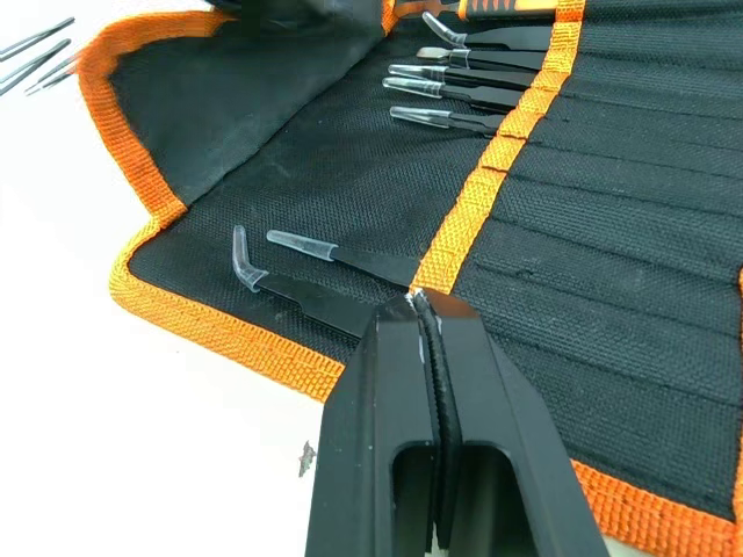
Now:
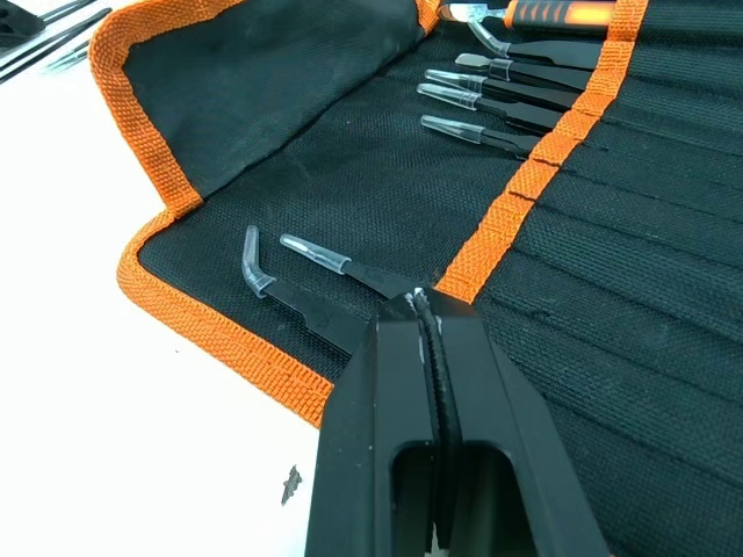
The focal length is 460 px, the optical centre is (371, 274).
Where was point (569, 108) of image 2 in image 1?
[528, 87]
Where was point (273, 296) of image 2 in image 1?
[267, 289]
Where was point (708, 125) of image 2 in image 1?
[658, 90]
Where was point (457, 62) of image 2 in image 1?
[419, 55]
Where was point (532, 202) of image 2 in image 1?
[504, 173]
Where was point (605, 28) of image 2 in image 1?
[553, 11]
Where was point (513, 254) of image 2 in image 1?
[492, 222]
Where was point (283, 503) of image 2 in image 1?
[300, 476]
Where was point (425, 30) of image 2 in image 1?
[385, 31]
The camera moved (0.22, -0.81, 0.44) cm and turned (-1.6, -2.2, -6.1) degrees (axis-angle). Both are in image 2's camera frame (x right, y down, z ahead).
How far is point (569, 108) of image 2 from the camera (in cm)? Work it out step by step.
Same point in image 1: (528, 87)
Lens distortion: small
Without the rotation = (528, 87) rotated by (1.6, 2.2, 6.1) degrees = (570, 88)
Disparity in y = 88 - 108 = -20 px
Pixels from centre = 88 - 274 = -186 px
Depth = (focal length * move down - pixels from centre * move ahead) / disparity = (460 * (-0.81) - (-186) * 0.44) / (-20) = (-372.6 - (-81.84)) / (-20) = -290.76 / (-20) = 14.5 cm
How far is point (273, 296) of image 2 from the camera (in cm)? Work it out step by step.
Same point in image 1: (267, 289)
Lens distortion: small
Without the rotation = (267, 289) rotated by (1.6, 2.2, 6.1) degrees = (285, 266)
Disparity in y = 266 - 296 = -30 px
Pixels from centre = 266 - 274 = -8 px
Depth = (focal length * move down - pixels from centre * move ahead) / disparity = (460 * (-0.81) - (-8) * 0.44) / (-30) = (-372.6 - (-3.52)) / (-30) = -369.08 / (-30) = 12.3 cm
